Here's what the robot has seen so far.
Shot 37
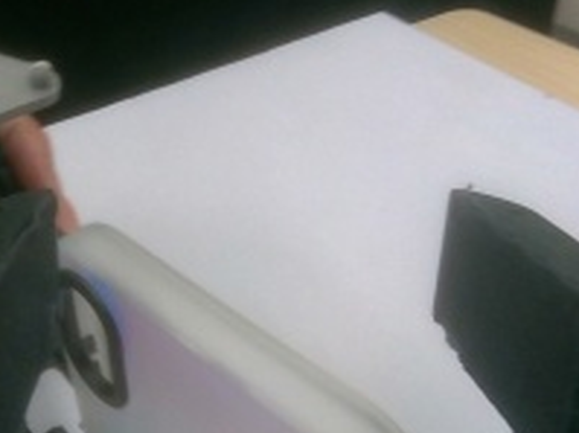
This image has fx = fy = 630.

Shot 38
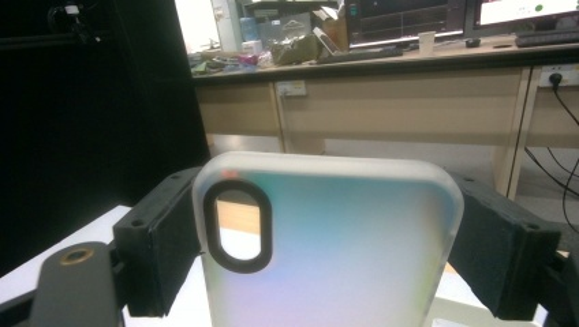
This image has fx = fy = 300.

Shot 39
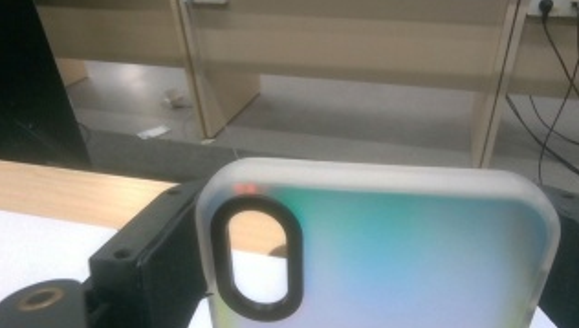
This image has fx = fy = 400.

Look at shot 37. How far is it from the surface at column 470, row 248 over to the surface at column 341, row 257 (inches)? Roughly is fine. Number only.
10
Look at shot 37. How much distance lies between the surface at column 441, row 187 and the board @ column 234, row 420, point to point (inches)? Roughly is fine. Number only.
13
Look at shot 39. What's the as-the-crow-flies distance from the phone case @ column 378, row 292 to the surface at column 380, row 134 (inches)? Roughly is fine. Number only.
70
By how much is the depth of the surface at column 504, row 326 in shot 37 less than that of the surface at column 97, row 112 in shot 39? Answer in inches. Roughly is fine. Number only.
82
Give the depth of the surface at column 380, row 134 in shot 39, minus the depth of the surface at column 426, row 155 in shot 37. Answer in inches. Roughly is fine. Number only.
54
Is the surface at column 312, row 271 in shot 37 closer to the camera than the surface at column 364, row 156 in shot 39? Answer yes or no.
yes
